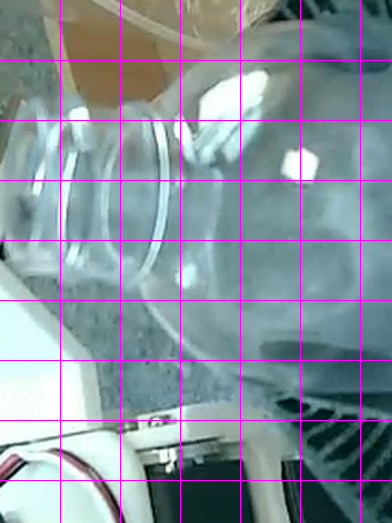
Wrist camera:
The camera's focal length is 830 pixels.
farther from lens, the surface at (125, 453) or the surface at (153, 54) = the surface at (153, 54)
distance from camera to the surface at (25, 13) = 34.4 cm
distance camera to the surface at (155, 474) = 14.5 cm
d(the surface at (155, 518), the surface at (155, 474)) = 0.7 cm
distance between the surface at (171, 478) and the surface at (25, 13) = 25.4 cm
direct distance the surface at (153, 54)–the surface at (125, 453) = 16.8 cm
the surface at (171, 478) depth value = 14.4 cm
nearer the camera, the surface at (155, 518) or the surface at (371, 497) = the surface at (371, 497)
